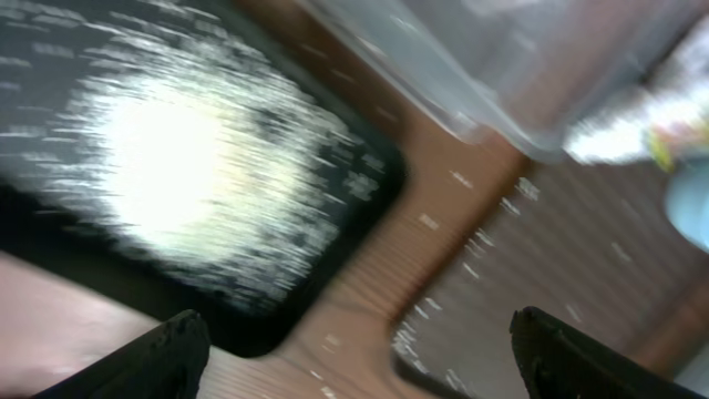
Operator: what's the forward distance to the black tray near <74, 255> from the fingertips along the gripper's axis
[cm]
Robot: 12.6 cm
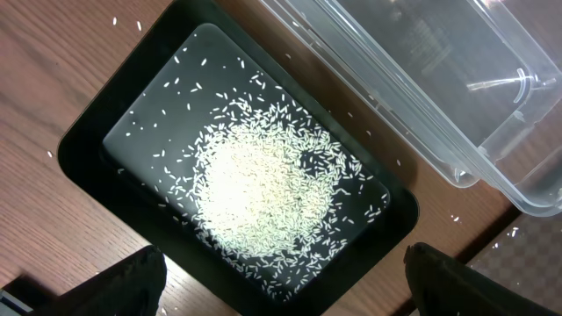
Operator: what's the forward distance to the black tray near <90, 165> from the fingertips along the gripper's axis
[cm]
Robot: 16.0 cm
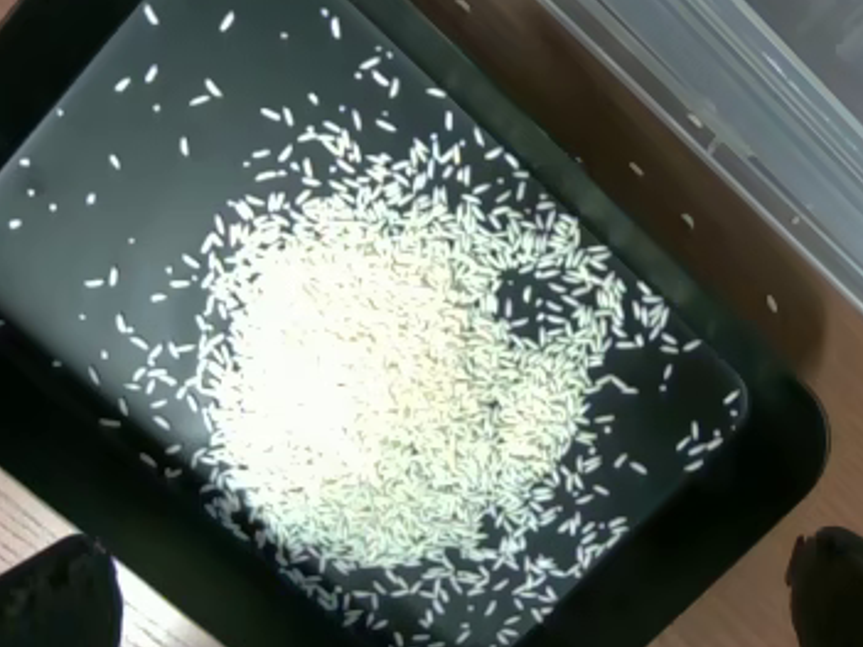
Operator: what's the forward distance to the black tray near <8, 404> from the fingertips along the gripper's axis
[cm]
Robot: 15.4 cm
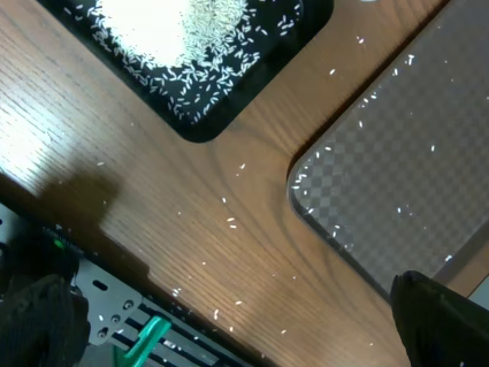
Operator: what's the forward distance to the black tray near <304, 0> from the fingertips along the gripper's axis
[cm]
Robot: 32.2 cm
